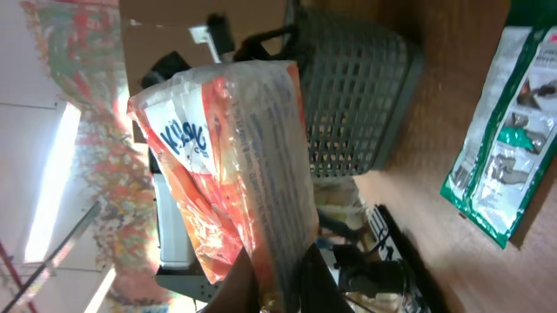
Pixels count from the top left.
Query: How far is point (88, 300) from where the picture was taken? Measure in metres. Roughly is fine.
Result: The depth of point (88, 300) is 3.5 m.
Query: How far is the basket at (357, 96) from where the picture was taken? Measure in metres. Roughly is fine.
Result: Seen from the camera, the basket at (357, 96) lies at a depth of 0.6 m.
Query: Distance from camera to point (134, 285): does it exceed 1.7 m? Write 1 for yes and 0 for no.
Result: 1
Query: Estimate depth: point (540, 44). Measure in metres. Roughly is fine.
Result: The scene depth at point (540, 44) is 0.3 m.
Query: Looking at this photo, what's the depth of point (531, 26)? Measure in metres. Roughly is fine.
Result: The range from the camera to point (531, 26) is 0.3 m.
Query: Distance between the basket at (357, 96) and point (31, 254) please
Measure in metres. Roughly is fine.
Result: A straight line from the basket at (357, 96) to point (31, 254) would be 3.1 m long.
